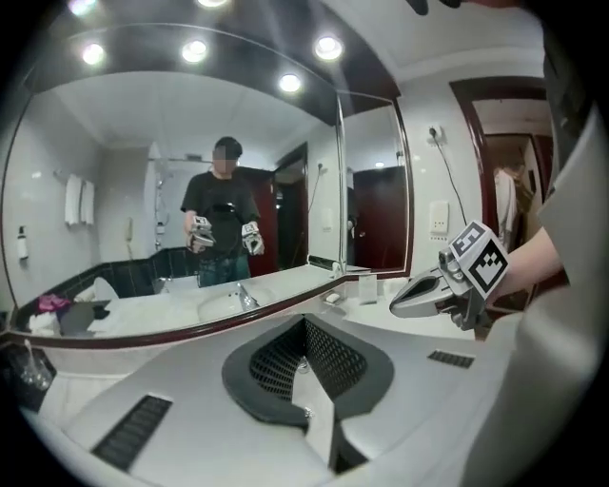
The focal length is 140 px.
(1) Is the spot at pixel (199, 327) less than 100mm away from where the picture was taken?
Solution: no
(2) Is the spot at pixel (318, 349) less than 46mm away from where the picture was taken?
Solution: no
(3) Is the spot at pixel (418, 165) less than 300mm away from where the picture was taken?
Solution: no
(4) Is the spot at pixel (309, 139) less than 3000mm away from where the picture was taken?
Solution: yes
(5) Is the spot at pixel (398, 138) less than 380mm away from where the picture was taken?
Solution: no
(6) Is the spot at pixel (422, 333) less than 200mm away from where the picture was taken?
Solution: no
